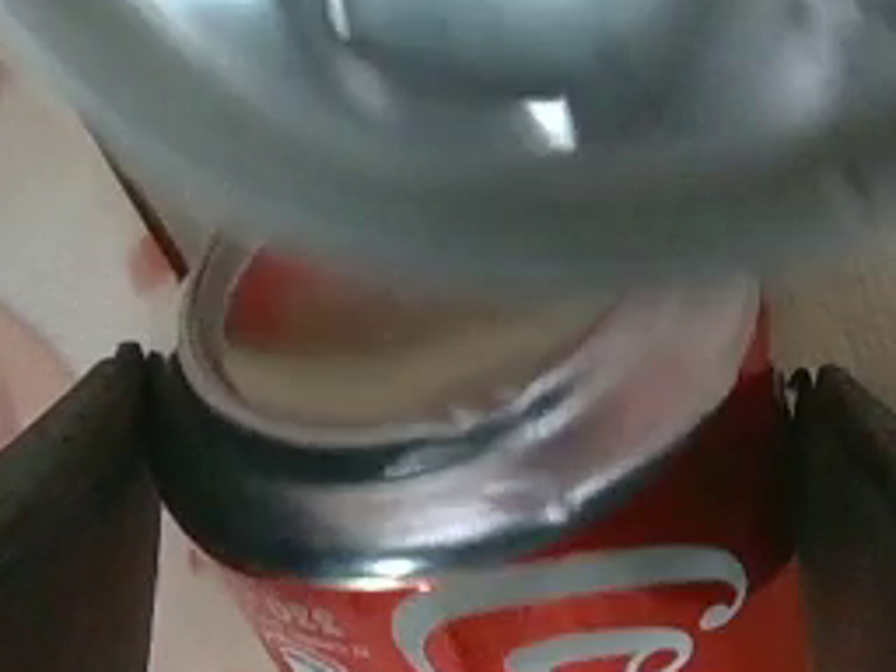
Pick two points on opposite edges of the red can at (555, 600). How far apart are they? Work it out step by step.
Real span: about 5.2 cm
Edge pixels: (262, 631), (794, 576)
Apparent span = sqrt((794 - 262)^2 + (631 - 576)^2) = 535 px
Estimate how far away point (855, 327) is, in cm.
19.5
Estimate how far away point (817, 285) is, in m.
0.192
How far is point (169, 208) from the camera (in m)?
0.184
